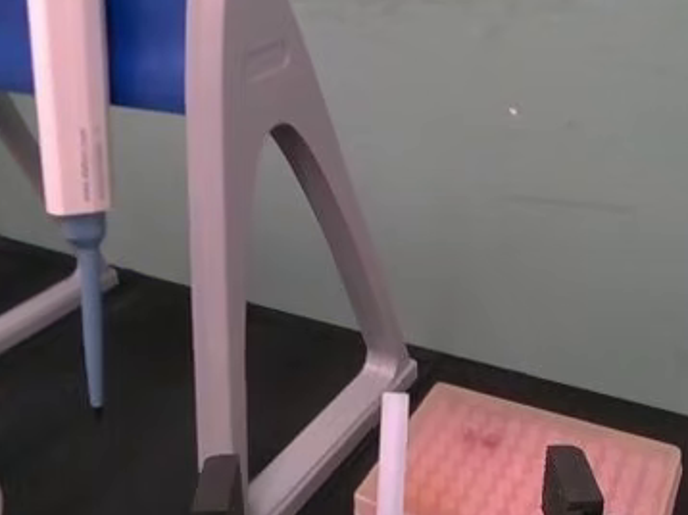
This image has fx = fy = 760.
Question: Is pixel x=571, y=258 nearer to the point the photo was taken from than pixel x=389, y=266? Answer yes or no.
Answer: Yes

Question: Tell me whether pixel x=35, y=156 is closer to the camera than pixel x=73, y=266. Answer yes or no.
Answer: Yes

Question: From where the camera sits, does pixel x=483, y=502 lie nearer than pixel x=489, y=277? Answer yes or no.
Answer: Yes

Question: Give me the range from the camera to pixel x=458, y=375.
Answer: 47 centimeters

